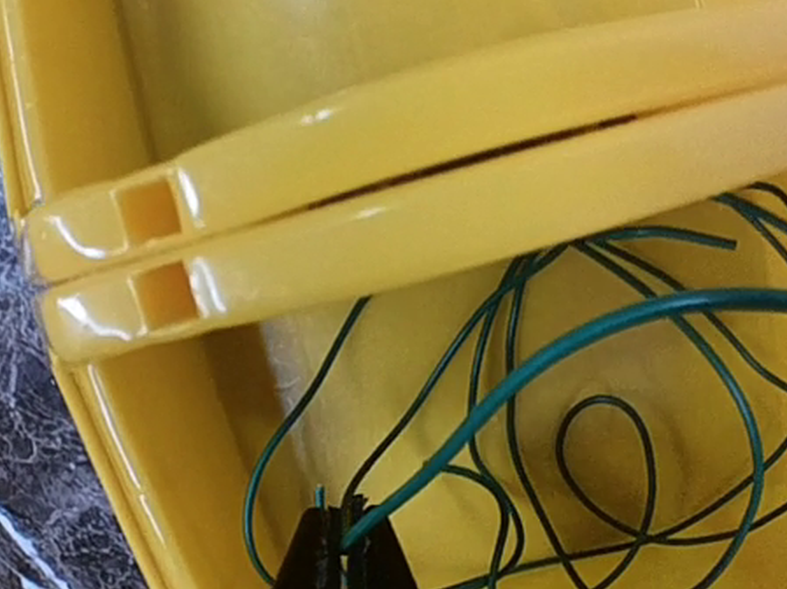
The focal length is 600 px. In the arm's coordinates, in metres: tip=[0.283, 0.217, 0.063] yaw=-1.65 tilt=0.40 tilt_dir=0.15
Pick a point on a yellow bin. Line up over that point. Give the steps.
Yellow bin: pixel (319, 56)
Going straight down, the gripper lands at: (364, 427)
Error right in the picture ≈ -0.009 m
Error up in the picture ≈ 0.089 m
Picture right, in the arm's axes = (cos(yaw), sin(yaw)) = (cos(-1.65), sin(-1.65)) = (-0.079, -0.997)
Picture up, in the arm's axes = (-sin(yaw), cos(yaw)) = (0.997, -0.079)
Move = error right × picture right + error up × picture up = -0.009 × (-0.079, -0.997) + 0.089 × (0.997, -0.079) = (0.089, 0.002) m
New position = tip + move = (0.283, 0.217) + (0.089, 0.002) = (0.372, 0.219) m
Distance to move = √(0.089² + 0.002²) = 0.089 m
Already lined up (within 0.02 m)? 0.089 ≥ 0.02, so no
